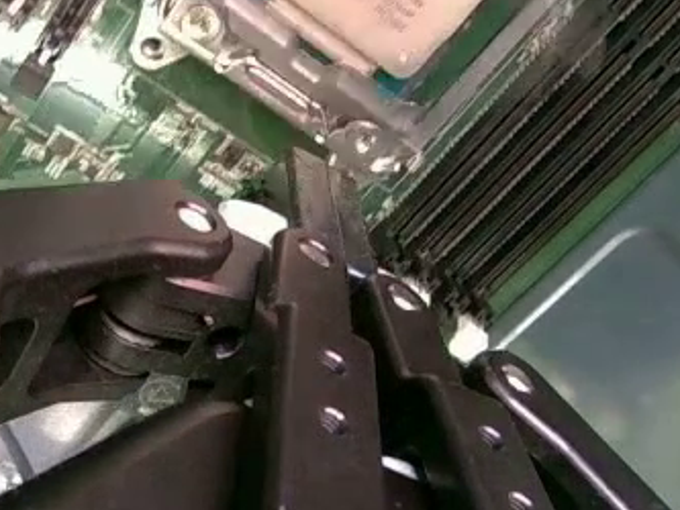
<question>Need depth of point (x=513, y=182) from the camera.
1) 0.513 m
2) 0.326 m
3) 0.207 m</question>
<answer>3)</answer>
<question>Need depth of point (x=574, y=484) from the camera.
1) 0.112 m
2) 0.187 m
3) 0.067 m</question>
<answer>1)</answer>
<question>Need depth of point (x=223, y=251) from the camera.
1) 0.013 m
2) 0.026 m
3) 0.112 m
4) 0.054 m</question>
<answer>3)</answer>
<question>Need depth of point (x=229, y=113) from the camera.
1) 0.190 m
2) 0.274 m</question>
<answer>1)</answer>
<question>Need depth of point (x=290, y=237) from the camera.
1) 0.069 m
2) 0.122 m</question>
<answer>2)</answer>
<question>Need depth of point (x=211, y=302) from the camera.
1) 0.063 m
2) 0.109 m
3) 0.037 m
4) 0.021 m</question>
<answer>2)</answer>
